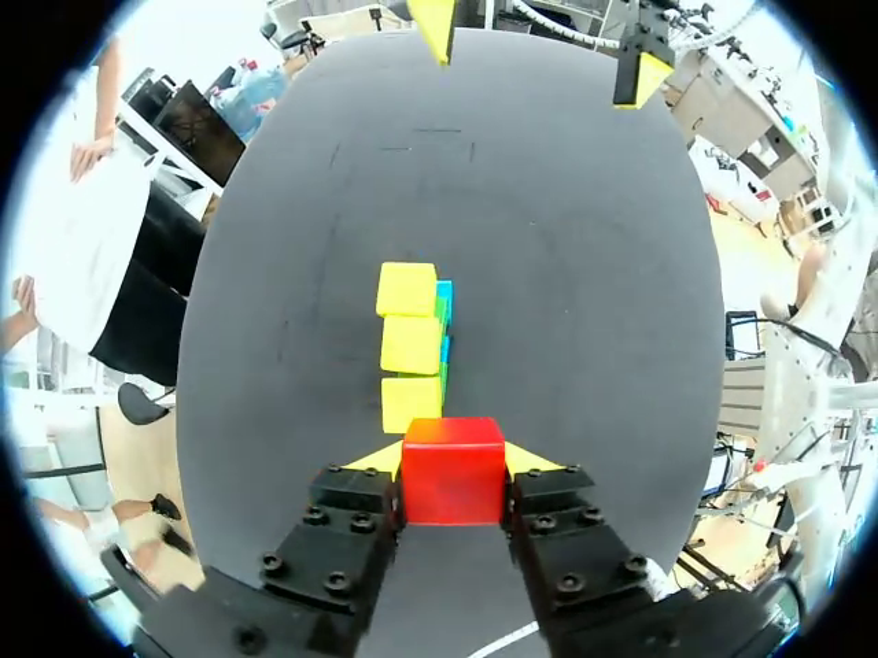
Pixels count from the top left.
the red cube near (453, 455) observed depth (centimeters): 8
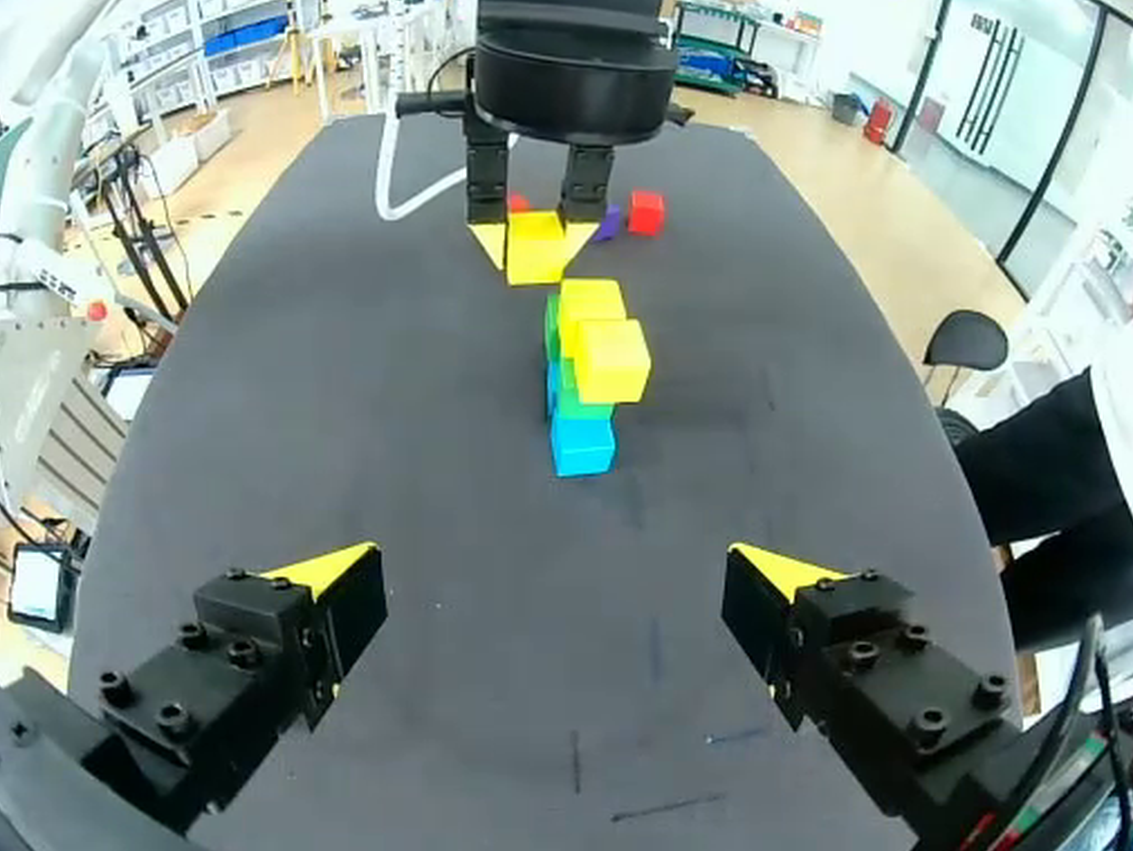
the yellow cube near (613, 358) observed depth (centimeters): 22
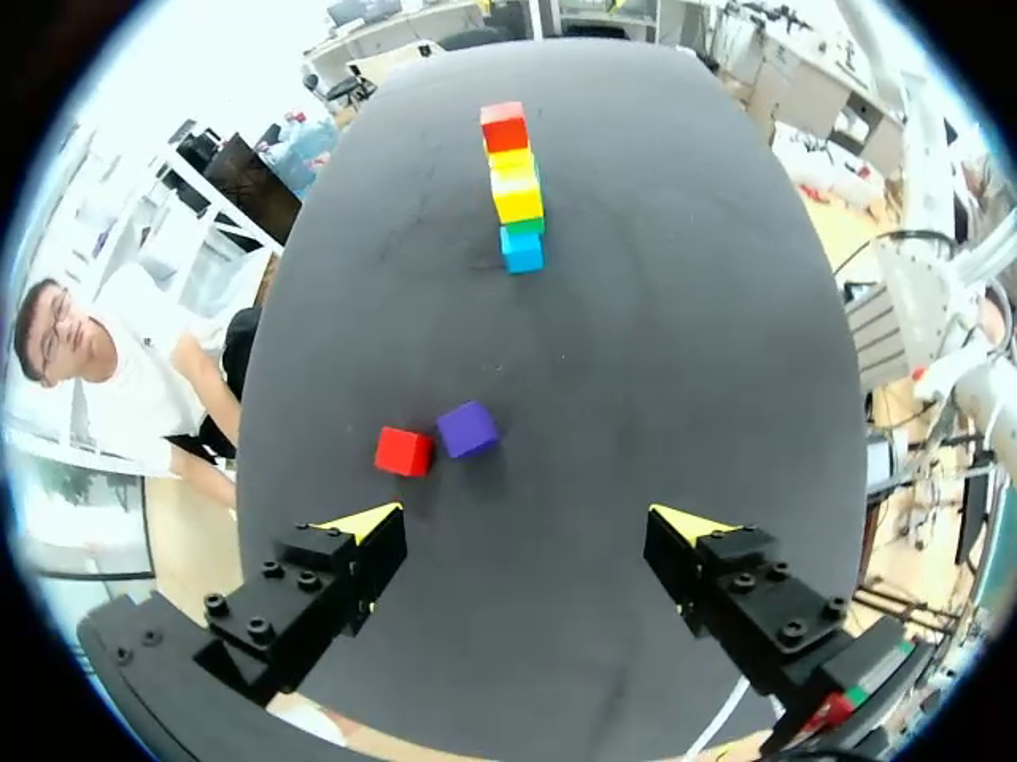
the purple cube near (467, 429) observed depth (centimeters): 22
